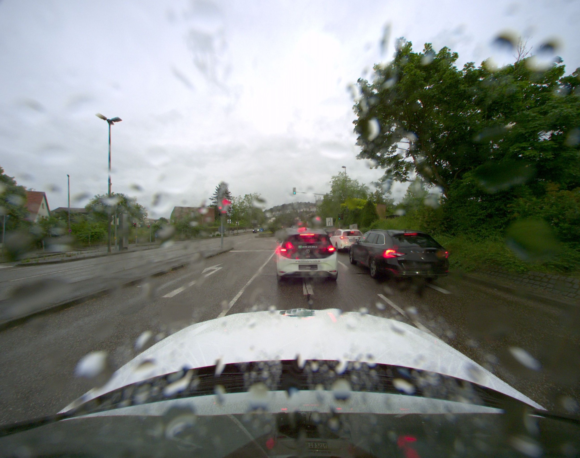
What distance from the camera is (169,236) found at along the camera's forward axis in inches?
1515

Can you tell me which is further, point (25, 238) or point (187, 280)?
point (25, 238)

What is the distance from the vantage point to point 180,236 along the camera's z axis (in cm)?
3967

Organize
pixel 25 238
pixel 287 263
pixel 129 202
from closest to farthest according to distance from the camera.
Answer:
pixel 287 263 < pixel 25 238 < pixel 129 202

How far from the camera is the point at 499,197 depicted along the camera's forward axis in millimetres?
8126

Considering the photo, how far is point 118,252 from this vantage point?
51.7 ft

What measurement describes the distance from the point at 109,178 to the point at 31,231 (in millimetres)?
26863

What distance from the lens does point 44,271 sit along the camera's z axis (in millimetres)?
9082

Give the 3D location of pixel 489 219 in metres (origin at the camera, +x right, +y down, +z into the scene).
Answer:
(7.71, -0.31, 8.57)

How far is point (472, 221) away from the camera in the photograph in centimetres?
859

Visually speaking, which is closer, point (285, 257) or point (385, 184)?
point (285, 257)

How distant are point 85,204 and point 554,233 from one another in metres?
89.1

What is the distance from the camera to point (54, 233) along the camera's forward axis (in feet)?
115

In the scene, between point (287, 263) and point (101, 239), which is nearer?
point (287, 263)

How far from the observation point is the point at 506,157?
7363 millimetres

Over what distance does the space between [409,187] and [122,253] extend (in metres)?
49.7

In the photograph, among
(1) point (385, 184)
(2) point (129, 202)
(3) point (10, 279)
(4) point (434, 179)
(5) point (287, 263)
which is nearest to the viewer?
(5) point (287, 263)

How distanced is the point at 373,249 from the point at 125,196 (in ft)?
293

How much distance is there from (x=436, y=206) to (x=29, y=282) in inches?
636

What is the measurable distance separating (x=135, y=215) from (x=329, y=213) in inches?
2381

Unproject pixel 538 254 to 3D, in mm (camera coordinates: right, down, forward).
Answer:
(6460, 690, 5737)

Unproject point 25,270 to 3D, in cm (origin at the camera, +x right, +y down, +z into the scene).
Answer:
(-1177, 187, 951)

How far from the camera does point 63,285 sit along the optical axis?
5595 mm
